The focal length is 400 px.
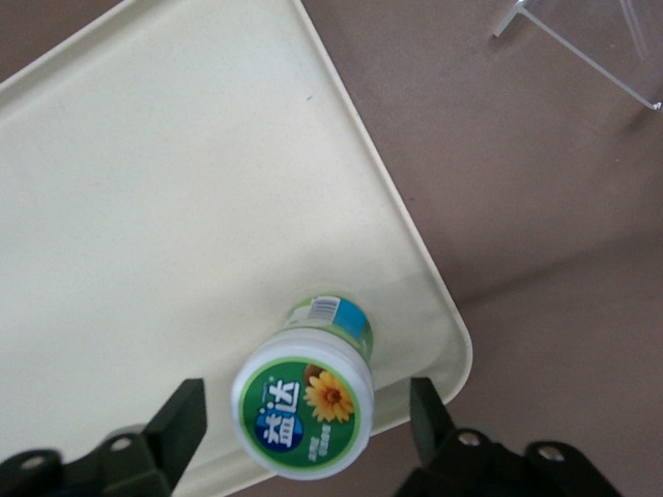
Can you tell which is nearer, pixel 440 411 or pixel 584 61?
pixel 440 411

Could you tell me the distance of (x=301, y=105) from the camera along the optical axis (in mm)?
210

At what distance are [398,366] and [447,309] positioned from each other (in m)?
0.04

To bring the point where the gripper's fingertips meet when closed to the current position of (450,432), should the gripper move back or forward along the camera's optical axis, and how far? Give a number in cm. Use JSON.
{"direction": "back", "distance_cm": 5.2}

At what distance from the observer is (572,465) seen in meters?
0.09

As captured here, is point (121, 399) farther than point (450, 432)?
Yes

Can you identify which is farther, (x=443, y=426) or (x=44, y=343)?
(x=44, y=343)

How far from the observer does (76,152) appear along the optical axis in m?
0.23

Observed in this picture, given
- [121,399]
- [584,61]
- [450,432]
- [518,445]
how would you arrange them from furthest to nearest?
[121,399], [518,445], [584,61], [450,432]

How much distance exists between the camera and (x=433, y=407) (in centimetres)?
11.6

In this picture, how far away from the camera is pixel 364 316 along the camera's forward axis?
0.22 meters

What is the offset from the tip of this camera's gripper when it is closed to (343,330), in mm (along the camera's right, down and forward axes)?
(13, -17, 22)

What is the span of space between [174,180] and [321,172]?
8.4 centimetres

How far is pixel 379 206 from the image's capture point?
0.693 ft

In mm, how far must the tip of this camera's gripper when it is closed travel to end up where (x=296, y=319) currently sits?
42

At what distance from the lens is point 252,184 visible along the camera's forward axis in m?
0.22

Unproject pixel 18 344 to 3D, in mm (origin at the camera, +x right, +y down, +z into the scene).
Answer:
(-200, 60, 248)

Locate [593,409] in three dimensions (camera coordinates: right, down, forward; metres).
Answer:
(0.138, 0.086, 0.212)

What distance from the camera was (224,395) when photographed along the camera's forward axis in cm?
23.5

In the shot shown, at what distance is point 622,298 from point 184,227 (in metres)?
0.24

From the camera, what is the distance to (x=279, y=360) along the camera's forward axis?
144 mm

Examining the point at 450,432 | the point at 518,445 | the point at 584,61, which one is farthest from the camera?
the point at 518,445

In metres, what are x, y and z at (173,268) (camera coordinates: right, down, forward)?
(-0.094, 0.011, 0.230)

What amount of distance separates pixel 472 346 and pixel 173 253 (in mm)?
175

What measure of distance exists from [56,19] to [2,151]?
83 mm

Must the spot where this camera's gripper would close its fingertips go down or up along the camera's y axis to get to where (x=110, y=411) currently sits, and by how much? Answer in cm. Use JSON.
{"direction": "down", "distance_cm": 4.8}

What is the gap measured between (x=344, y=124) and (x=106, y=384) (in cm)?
21.2
